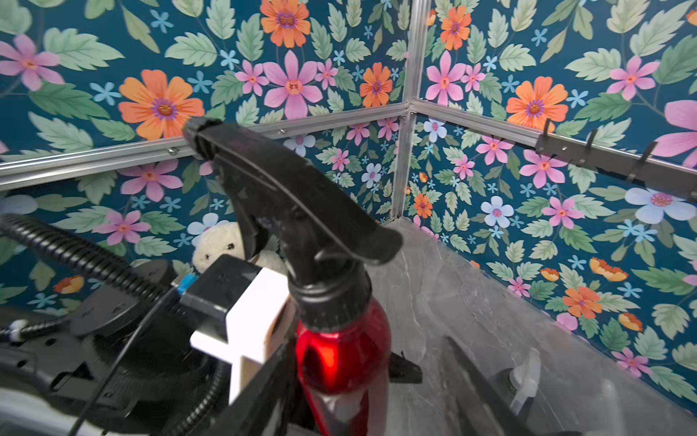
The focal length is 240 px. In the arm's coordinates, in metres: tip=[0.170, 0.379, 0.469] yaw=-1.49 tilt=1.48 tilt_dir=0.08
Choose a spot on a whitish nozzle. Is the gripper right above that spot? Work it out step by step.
Whitish nozzle: at (523, 373)
Going straight down, the gripper lands at: (359, 394)
Error right in the picture ≈ 0.244 m
Error up in the picture ≈ 0.137 m
Picture right, in the arm's axes = (cos(yaw), sin(yaw)) = (cos(-1.49), sin(-1.49)) = (0.081, -0.997)
Picture up, in the arm's axes = (-sin(yaw), cos(yaw)) = (0.997, 0.081)
Move = error right × picture right + error up × picture up = 0.244 × (0.081, -0.997) + 0.137 × (0.997, 0.081) = (0.156, -0.232) m
New position = tip + move = (0.170, 0.379) + (0.156, -0.232) = (0.326, 0.147) m
Length of the move = √(0.156² + (-0.232)²) = 0.280 m
Lined up (within 0.02 m)? 0.280 ≥ 0.02, so no
